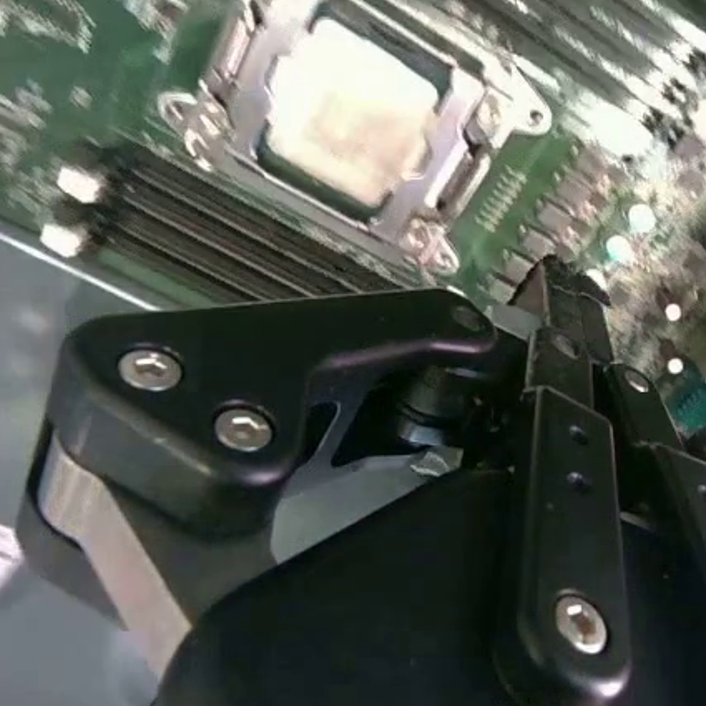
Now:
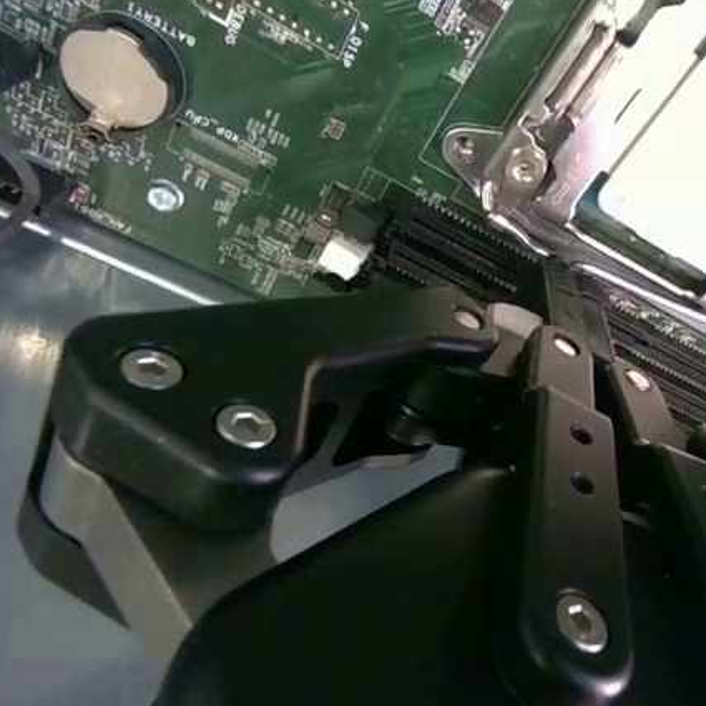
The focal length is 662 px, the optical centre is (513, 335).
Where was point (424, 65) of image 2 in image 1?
[138, 51]
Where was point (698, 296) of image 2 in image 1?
[367, 226]
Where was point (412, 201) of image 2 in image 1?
[141, 151]
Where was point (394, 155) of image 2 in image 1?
[127, 117]
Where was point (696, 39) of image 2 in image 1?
[305, 20]
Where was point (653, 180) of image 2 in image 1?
[303, 127]
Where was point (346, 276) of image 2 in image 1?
[84, 201]
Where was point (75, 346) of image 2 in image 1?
on the gripper
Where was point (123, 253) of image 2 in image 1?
out of view
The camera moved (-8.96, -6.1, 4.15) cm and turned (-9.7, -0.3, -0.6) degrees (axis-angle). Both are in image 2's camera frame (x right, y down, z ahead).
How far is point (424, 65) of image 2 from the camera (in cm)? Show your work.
Same point in image 1: (138, 51)
Lens distortion: small
Corrected for the turn = (138, 51) rotated by (9.7, 0.3, 0.6) degrees = (111, -97)
Disparity in x = 111 - 424 = -313 px
Pixels from centre = 111 - 513 = -402 px
Depth = (focal length * move right - pixels from centre * move ahead) / disparity = (662 * (-8.96) - (-402) * 4.15) / (-313) = (-5931.52 - (-1668.3)) / (-313) = -4263.22 / (-313) = 13.6 cm
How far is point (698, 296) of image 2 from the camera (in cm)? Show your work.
Same point in image 1: (367, 226)
Lens distortion: small
Corrected for the turn = (367, 226) rotated by (9.7, 0.3, 0.6) degrees = (366, 105)
Disparity in x = 366 - 698 = -332 px
Pixels from centre = 366 - 513 = -147 px
Depth = (focal length * move right - pixels from centre * move ahead) / disparity = (662 * (-8.96) - (-147) * 4.15) / (-332) = (-5931.52 - (-610.05)) / (-332) = -5321.47 / (-332) = 16.0 cm
